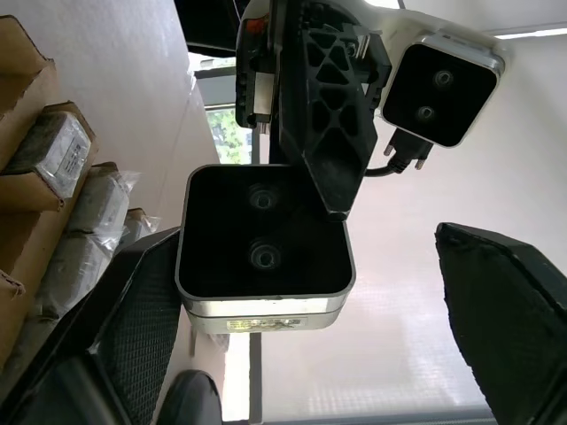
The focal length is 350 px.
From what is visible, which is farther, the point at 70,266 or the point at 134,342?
the point at 70,266

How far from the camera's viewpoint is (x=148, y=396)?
69 millimetres

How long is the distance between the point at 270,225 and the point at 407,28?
11.5 centimetres

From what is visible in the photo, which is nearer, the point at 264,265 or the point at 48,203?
the point at 264,265

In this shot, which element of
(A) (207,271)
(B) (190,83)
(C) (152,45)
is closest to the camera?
(A) (207,271)

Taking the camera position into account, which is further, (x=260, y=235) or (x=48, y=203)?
(x=48, y=203)

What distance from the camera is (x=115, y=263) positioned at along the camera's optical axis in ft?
0.233

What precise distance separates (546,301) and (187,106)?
60.8 cm

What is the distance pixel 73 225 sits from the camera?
0.228 metres

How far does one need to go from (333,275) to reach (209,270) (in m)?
0.032

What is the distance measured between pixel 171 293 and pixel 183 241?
0.044ft

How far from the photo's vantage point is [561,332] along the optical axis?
5.7 cm

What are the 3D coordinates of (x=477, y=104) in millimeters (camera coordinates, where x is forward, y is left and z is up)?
(149, -86, 46)

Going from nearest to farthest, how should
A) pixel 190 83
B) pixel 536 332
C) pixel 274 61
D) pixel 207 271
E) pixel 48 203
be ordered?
pixel 536 332 → pixel 207 271 → pixel 274 61 → pixel 48 203 → pixel 190 83

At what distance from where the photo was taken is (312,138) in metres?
0.095

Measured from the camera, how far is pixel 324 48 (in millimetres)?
107

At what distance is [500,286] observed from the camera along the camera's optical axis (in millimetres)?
71

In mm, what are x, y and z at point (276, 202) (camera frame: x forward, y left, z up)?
(100, 0, 3)

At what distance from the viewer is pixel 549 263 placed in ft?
0.224

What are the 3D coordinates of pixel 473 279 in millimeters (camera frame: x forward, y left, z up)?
(82, -46, -16)

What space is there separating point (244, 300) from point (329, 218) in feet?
0.099

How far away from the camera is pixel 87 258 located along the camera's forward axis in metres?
0.222

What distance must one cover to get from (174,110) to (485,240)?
1.726 feet
